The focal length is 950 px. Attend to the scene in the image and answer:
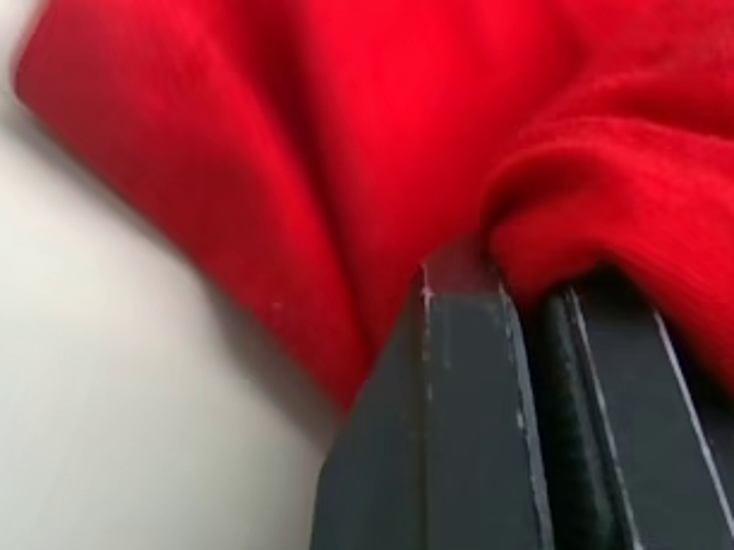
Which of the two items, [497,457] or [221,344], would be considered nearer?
[497,457]

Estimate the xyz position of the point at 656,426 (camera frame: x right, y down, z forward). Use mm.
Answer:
(19, 10, 61)

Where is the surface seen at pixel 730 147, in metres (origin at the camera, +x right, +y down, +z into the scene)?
(0.033, -0.011, 0.083)

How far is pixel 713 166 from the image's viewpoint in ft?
0.260

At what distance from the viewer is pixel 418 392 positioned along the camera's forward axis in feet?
0.219

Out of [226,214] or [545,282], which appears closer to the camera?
[545,282]

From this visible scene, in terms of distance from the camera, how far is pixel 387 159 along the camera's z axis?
0.351 feet

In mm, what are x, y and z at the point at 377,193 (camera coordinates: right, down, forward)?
(1, -9, 103)

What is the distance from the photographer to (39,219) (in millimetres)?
112

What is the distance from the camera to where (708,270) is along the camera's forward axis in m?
0.069

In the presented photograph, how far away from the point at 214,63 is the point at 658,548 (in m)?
0.072

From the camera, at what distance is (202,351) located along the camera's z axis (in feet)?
0.355

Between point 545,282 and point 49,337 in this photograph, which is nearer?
point 545,282

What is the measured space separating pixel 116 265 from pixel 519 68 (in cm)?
5.9

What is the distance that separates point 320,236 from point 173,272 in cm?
2.0

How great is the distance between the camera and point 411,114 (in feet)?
0.377

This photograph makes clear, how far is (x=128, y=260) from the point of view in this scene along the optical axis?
0.364 feet

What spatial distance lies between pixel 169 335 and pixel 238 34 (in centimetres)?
3.6

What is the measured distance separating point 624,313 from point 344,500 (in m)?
0.024

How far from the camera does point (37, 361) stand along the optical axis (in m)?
0.104
